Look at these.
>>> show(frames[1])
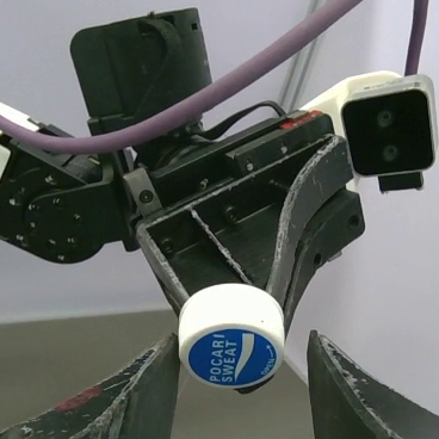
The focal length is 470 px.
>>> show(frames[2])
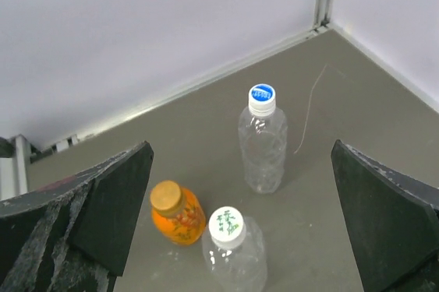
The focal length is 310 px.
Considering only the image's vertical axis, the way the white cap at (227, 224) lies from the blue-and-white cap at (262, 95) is down.
